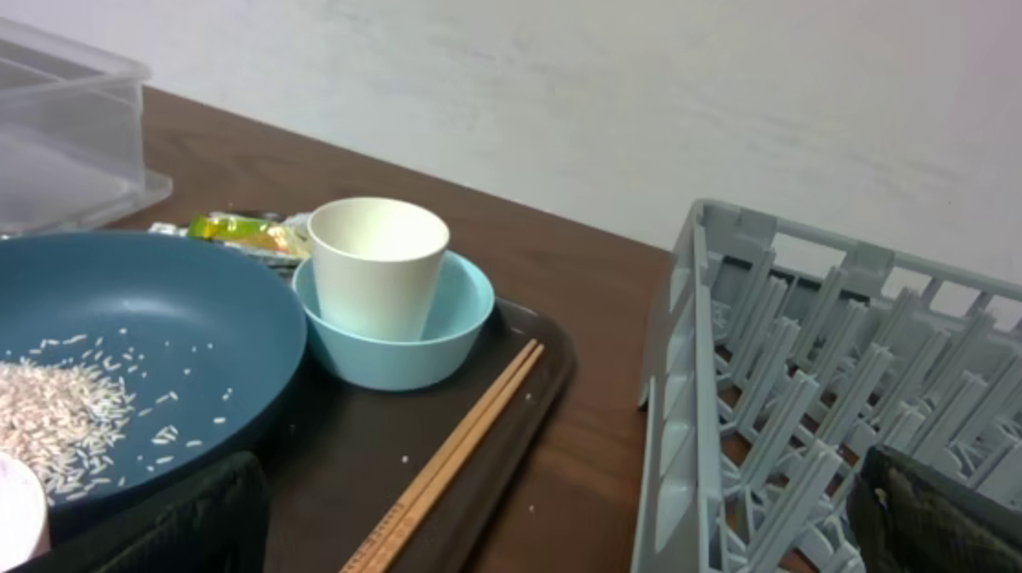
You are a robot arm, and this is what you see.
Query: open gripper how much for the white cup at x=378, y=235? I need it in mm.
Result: 65 mm wide.
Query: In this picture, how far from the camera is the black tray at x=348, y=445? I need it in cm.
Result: Depth: 30.7 cm.
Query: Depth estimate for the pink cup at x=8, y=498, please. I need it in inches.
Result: 6.3 in.
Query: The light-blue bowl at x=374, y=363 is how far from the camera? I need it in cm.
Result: Roughly 33.0 cm from the viewpoint.
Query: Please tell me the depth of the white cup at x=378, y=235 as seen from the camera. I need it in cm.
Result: Looks like 34.9 cm.
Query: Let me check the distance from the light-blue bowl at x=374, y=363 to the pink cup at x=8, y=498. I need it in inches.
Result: approx 7.0 in
